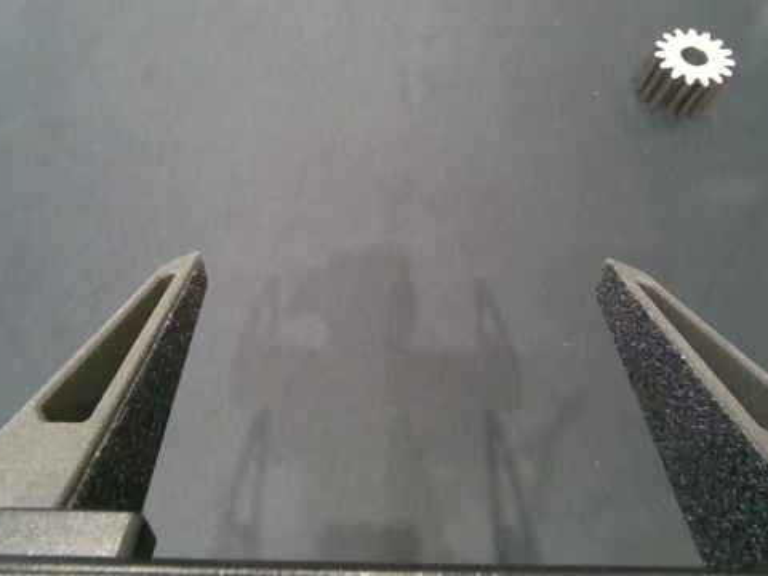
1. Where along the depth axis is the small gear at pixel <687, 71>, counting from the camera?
approximately 28.2 centimeters
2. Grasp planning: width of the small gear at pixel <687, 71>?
approximately 4.0 centimeters
